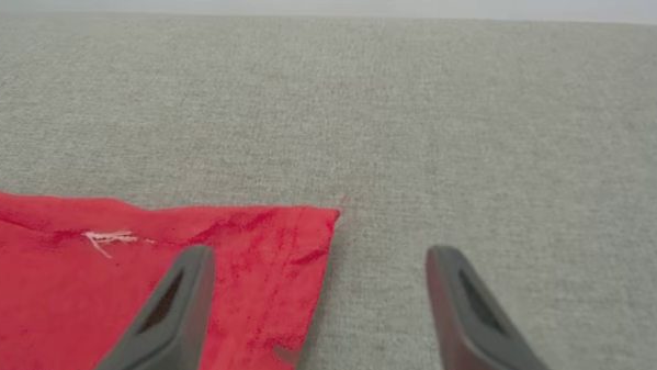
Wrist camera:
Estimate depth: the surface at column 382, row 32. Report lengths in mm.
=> roughly 334 millimetres
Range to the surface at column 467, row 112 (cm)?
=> roughly 25.8 centimetres
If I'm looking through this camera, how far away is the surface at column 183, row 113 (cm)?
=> roughly 25.7 centimetres
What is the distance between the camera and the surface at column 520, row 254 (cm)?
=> roughly 19.1 centimetres
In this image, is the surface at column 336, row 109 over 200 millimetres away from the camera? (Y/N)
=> Y
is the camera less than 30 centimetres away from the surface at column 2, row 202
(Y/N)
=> Y
